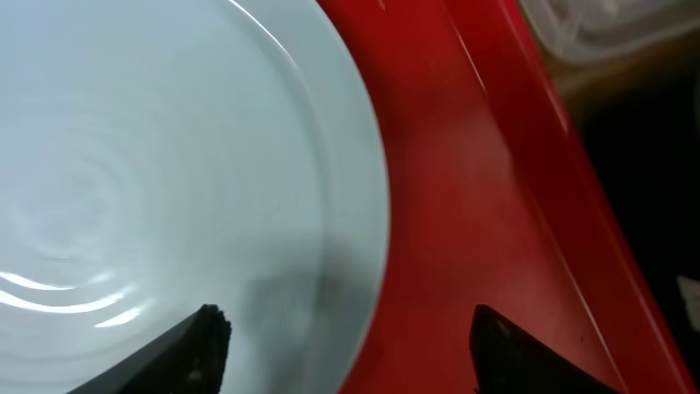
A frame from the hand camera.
<question>How far away along the pointing direction is the pale plate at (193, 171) from the gripper fingertips?</question>
<answer>I'd say 1.5 inches.</answer>
<question>Tell me the sideways distance I'd have to cover to line up with the red tray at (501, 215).</question>
<answer>Maybe 2.3 inches to the right.</answer>
<question>Give the horizontal offset in the image from the fingertips to the pale plate.</question>
<answer>Should be 2.0 inches to the left.</answer>
<question>What is the depth gap between the gripper fingertips and the red tray, along the approach direction only?</question>
<answer>Something like 1.9 inches.</answer>
<question>How far vertically does the pale plate sit from the gripper's forward line, in the gripper's own frame?</question>
<answer>Should be 1.1 inches up.</answer>
